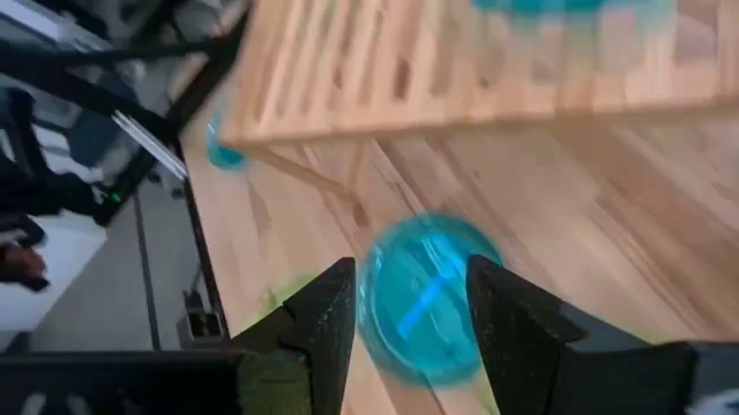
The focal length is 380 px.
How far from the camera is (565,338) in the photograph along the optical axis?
0.202 feet

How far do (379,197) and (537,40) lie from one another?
264mm

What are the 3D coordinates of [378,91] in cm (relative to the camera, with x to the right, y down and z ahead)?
(0.0, -7.3, 23.4)

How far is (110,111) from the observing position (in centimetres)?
66.2

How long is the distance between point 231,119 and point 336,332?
294mm

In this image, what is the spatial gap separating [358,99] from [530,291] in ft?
0.621

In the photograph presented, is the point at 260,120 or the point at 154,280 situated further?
the point at 154,280

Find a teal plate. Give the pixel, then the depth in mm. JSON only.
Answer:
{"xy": [427, 302], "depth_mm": 357}

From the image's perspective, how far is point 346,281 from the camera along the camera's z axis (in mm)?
86

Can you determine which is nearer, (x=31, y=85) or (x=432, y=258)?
(x=432, y=258)

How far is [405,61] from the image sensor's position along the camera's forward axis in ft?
0.751

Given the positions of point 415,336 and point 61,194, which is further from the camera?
point 61,194

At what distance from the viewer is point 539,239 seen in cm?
31.7

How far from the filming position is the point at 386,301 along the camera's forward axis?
1.251 feet

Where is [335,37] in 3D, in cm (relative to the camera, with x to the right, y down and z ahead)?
(-3.1, -12.5, 27.3)

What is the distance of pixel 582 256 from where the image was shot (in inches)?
11.64

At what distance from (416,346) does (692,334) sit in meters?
0.206

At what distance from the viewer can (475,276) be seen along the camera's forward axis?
0.096 metres
